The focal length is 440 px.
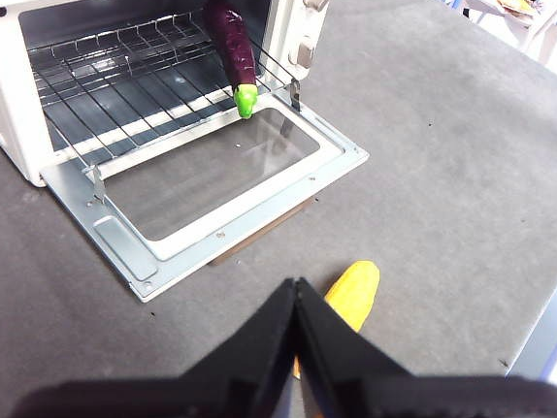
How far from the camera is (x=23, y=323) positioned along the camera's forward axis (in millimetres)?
362

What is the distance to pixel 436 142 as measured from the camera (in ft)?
2.004

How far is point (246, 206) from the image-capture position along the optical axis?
16.52 inches

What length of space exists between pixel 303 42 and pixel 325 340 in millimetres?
493

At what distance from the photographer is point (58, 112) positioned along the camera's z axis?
482 millimetres

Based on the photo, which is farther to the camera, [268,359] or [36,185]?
[36,185]

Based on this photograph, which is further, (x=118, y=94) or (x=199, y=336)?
(x=118, y=94)

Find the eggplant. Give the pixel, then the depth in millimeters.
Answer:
[231,52], 462 millimeters

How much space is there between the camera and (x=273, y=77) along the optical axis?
1.805 feet

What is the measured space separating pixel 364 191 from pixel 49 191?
0.337 meters

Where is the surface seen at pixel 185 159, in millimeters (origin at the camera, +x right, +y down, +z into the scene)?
(-105, -56, 504)

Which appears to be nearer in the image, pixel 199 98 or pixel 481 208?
pixel 199 98

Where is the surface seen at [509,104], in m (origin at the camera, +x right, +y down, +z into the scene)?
(0.379, -0.172, 0.711)

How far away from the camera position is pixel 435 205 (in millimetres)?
533

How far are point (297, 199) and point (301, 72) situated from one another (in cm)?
21.9

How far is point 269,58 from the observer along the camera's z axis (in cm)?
51.9

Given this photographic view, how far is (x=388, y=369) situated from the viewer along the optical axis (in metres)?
0.079

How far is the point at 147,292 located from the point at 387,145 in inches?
14.80
